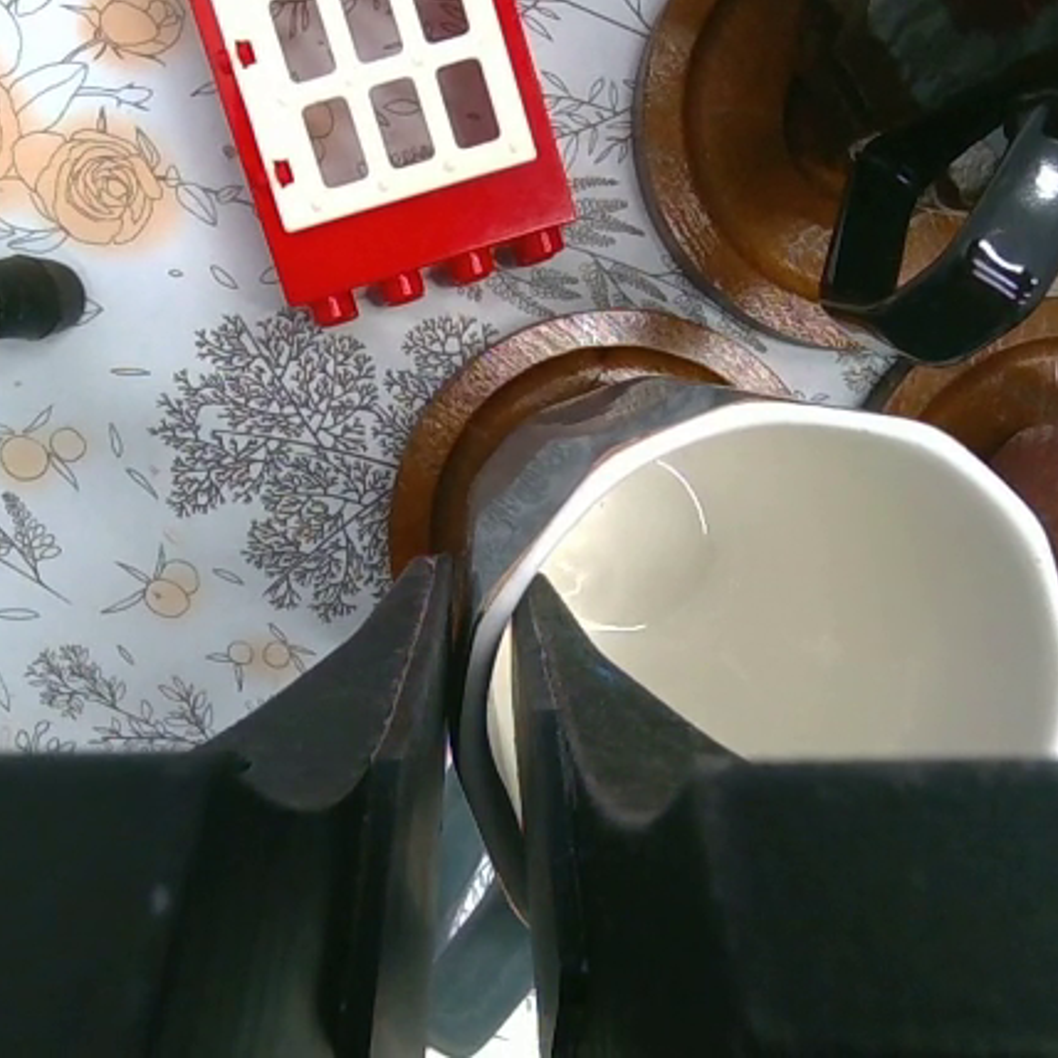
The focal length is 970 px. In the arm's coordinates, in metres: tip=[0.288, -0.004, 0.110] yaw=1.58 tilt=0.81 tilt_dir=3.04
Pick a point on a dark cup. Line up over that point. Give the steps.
Dark cup: pixel (947, 38)
Where the gripper would land: (483, 590)
Offset right in the image ≈ 0.073 m
Offset up in the image ≈ 0.086 m
Image right, in the arm's axes = (cos(yaw), sin(yaw)) = (cos(1.58), sin(1.58)) = (-0.009, 1.000)
Image up, in the arm's axes = (-sin(yaw), cos(yaw)) = (-1.000, -0.009)
Move = offset right · image right + offset up · image up = 0.073 · (-0.009, 1.000) + 0.086 · (-1.000, -0.009) = (-0.087, 0.072) m
New position = tip + move = (0.288, -0.004) + (-0.087, 0.072) = (0.201, 0.068) m
Length of the move = √((-0.087)² + 0.072²) = 0.113 m
Lined up before moving (within 0.02 m)? 0.113 ≥ 0.02, so no
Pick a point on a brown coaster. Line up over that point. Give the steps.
Brown coaster: pixel (557, 359)
Where the gripper would land: (483, 590)
Offset right in the image ≈ 0.025 m
Offset up in the image ≈ 0.040 m
Image right, in the arm's axes = (cos(yaw), sin(yaw)) = (cos(1.58), sin(1.58)) = (-0.009, 1.000)
Image up, in the arm's axes = (-sin(yaw), cos(yaw)) = (-1.000, -0.009)
Move = offset right · image right + offset up · image up = 0.025 · (-0.009, 1.000) + 0.040 · (-1.000, -0.009) = (-0.040, 0.025) m
New position = tip + move = (0.288, -0.004) + (-0.040, 0.025) = (0.248, 0.021) m
Length of the move = √((-0.040)² + 0.025²) = 0.047 m
Lined up before moving (within 0.02 m)? 0.047 ≥ 0.02, so no
